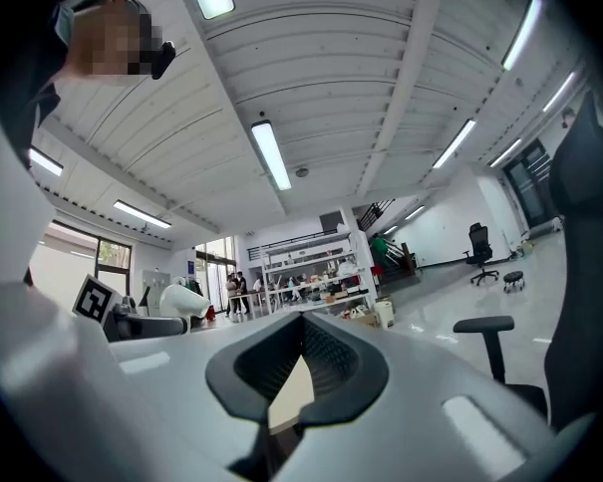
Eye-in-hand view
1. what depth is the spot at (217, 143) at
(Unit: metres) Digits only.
1.52
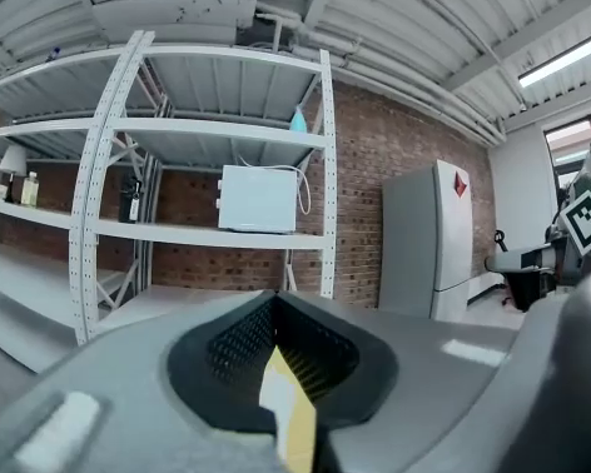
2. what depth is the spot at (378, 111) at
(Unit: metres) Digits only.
1.61
